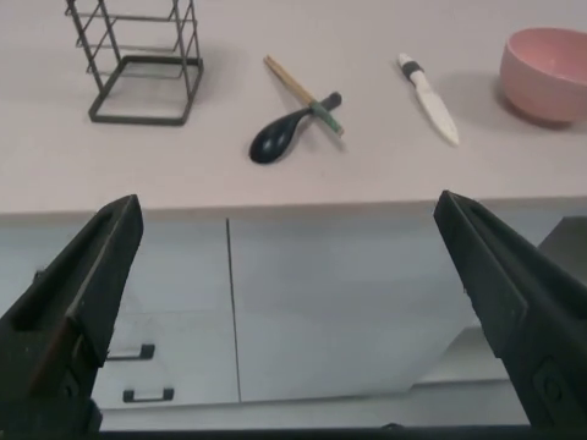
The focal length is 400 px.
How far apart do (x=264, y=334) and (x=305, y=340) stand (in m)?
0.077

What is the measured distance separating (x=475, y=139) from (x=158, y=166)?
36.1 cm

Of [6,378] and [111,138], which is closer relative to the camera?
[6,378]

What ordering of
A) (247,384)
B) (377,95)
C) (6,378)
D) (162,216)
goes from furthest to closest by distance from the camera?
1. (247,384)
2. (377,95)
3. (162,216)
4. (6,378)

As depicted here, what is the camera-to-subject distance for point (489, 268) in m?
0.102

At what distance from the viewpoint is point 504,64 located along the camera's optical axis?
515 mm

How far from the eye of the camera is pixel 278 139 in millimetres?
413

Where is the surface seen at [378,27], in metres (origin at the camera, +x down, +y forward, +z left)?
(-0.337, 0.710, -0.146)

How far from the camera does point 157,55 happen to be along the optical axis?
0.547m

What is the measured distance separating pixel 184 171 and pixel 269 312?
267 mm

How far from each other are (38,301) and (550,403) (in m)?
0.106

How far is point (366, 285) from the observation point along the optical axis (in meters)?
0.545

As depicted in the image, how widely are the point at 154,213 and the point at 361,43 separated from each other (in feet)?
1.541

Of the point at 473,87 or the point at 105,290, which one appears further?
the point at 473,87

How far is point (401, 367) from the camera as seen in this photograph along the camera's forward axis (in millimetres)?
820

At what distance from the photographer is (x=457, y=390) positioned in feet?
3.446

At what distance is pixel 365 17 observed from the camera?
73.8cm

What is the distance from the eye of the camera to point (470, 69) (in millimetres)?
622

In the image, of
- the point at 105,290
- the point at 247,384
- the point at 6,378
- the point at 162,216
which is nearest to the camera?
the point at 6,378

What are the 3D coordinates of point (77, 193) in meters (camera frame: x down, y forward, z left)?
(-0.025, 0.363, 0.206)

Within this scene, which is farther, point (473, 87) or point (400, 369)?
point (400, 369)

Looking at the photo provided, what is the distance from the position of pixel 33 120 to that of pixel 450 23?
2.333 feet

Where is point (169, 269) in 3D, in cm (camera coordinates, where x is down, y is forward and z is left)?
(5.8, 45.8, 14.7)
